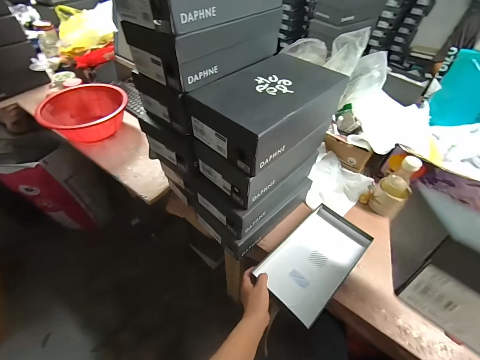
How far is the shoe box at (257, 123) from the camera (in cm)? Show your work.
Endpoints: (221, 156), (337, 72)
Real size ≈ 29.7 cm
Apparent size = √((337 - 221)² + (156 - 72)²) = 143 px
Focal length ≈ 230 px
Distance from the camera = focal length · real size / apparent size = 230 · 29.7 / 143 = 47.8 cm
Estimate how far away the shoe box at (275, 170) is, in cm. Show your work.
Endpoints: (193, 143), (330, 123)
Real size ≈ 32.5 cm
Apparent size = √((330 - 193)² + (143 - 123)²) = 138 px
Distance from the camera = focal length · real size / apparent size = 230 · 32.5 / 138 = 54.2 cm
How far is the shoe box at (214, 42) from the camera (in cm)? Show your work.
Endpoints: (123, 35), (281, 20)
Real size ≈ 33.2 cm
Apparent size = √((281 - 123)² + (35 - 20)²) = 159 px
Distance from the camera = focal length · real size / apparent size = 230 · 33.2 / 159 = 48.0 cm
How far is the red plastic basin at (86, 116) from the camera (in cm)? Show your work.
Endpoints: (34, 112), (124, 112)
Real size ≈ 34.9 cm
Apparent size = 124 - 34 = 90 px
Distance from the camera = focal length · real size / apparent size = 230 · 34.9 / 90 = 89.2 cm
